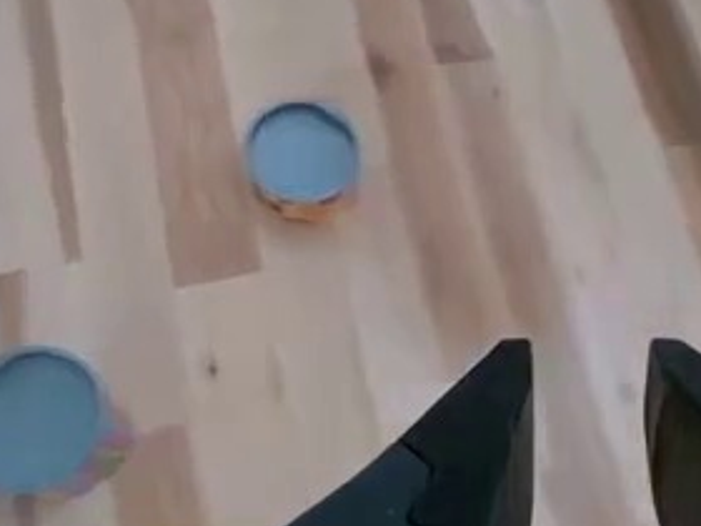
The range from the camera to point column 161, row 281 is 0.478 m.
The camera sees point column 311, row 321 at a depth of 0.472 m.
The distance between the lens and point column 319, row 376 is 0.462 m.
